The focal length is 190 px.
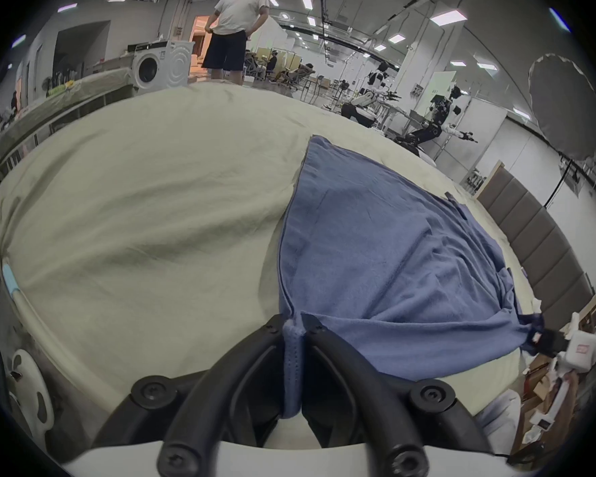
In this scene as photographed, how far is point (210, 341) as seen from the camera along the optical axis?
0.100 m

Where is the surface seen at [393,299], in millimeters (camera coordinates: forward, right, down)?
(150, 84, 54)

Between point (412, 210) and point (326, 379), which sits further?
point (412, 210)

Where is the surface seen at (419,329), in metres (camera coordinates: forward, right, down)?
(0.130, 0.103, 0.077)

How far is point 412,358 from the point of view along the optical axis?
11.6cm

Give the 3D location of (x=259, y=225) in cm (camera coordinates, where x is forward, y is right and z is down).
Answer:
(17.2, -3.5, -1.2)

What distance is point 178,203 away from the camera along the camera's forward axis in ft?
0.512

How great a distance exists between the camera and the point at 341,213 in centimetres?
22.1

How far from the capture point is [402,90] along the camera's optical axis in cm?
404.7

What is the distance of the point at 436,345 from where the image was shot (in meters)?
0.126

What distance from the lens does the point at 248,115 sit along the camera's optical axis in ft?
1.283

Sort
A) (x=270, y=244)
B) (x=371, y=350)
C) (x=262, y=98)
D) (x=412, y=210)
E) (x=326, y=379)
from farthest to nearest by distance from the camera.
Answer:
(x=262, y=98), (x=412, y=210), (x=270, y=244), (x=371, y=350), (x=326, y=379)

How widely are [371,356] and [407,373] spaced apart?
37 millimetres

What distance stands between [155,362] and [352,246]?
0.193m

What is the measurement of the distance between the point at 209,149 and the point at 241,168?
2.69 inches

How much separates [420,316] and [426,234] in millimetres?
139

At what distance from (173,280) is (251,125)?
35.0 cm

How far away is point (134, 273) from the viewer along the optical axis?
104mm

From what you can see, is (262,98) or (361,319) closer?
(361,319)

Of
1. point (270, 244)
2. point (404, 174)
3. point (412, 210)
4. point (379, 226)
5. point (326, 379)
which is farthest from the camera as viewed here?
point (404, 174)

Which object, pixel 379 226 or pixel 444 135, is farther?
pixel 444 135

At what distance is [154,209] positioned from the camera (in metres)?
0.142

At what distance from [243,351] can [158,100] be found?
0.680 m
